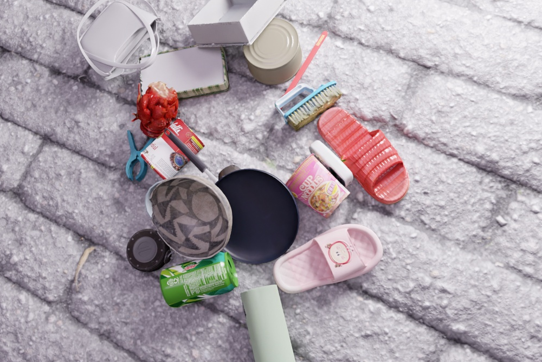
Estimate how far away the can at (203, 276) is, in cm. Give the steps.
Edges: (161, 291), (235, 269)
True size parallel to the image plane ≈ 15.8 cm
Apparent size = √((235 - 161)² + (291 - 269)²) = 77 px
Focal length ≈ 500 px
Distance from the camera = focal length · true size / apparent size = 500 · 15.8 / 77 = 102.6 cm
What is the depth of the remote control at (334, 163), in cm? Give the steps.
Edges: (312, 142), (351, 181)
True size parallel to the image plane ≈ 11.5 cm
Apparent size = √((351 - 312)² + (181 - 142)²) = 55 px
Distance from the camera = focal length · true size / apparent size = 500 · 11.5 / 55 = 104.5 cm
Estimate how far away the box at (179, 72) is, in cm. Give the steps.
Edges: (140, 79), (226, 66)
True size parallel to the image plane ≈ 20.3 cm
Apparent size = √((226 - 140)² + (79 - 66)²) = 87 px
Distance from the camera = focal length · true size / apparent size = 500 · 20.3 / 87 = 116.7 cm
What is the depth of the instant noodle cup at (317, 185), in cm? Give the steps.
Edges: (296, 168), (336, 208)
True size parallel to the image plane ≈ 11.4 cm
Apparent size = √((336 - 296)² + (208 - 168)²) = 57 px
Distance from the camera = focal length · true size / apparent size = 500 · 11.4 / 57 = 100.0 cm
